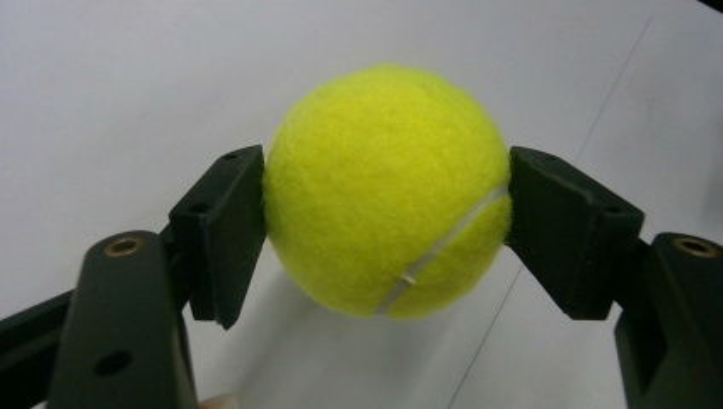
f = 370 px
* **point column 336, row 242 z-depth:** 8.9 centimetres.
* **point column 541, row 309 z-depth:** 15.8 centimetres.
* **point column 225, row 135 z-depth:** 16.6 centimetres.
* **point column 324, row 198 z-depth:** 8.9 centimetres.
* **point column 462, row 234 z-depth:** 9.0 centimetres.
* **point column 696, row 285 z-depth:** 6.0 centimetres.
